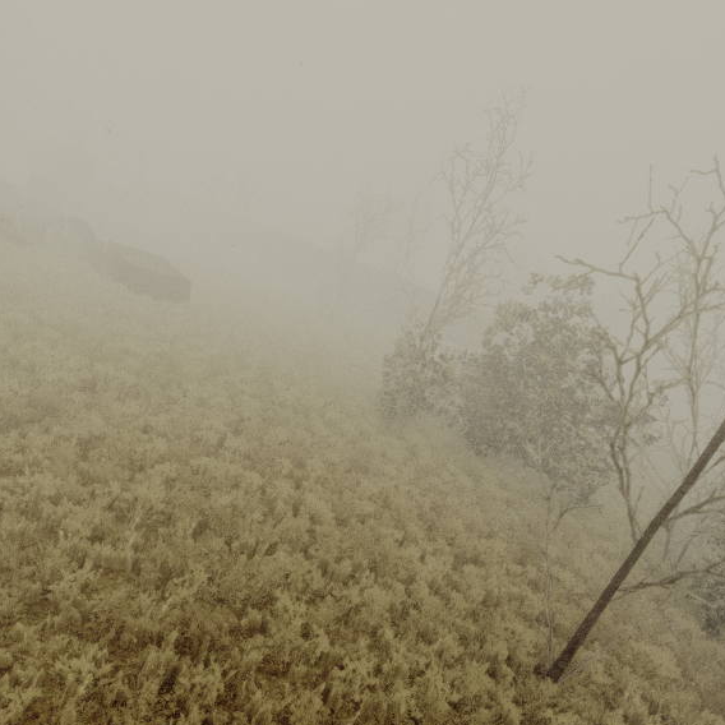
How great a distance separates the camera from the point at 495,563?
904cm

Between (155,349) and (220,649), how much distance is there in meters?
10.7

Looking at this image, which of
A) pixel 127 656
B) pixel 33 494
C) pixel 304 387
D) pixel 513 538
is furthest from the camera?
pixel 304 387

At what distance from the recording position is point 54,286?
15.9 meters

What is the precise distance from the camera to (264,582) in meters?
6.02

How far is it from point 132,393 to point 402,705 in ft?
28.8

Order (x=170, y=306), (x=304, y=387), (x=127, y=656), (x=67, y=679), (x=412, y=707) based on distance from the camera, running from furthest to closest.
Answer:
(x=170, y=306) → (x=304, y=387) → (x=412, y=707) → (x=127, y=656) → (x=67, y=679)

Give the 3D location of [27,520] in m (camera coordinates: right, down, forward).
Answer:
(-4.85, 2.28, 5.98)

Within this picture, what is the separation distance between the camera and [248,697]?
4.88 metres

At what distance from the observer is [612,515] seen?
46.7 ft

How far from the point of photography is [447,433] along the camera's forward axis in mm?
16749

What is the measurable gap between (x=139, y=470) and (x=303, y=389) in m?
7.28

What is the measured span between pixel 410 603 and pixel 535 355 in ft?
28.6

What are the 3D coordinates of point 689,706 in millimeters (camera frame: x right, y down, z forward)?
(5384, 5646, 6802)

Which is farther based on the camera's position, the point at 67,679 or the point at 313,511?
the point at 313,511

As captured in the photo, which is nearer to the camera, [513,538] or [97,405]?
[97,405]

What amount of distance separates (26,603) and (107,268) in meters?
20.4

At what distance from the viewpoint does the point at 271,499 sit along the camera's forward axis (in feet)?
27.6

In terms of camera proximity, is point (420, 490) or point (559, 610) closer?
point (559, 610)

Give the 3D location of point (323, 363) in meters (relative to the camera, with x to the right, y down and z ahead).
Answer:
(-1.73, 0.02, 18.32)

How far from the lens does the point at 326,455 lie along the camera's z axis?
34.7ft

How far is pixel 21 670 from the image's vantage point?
4104 mm
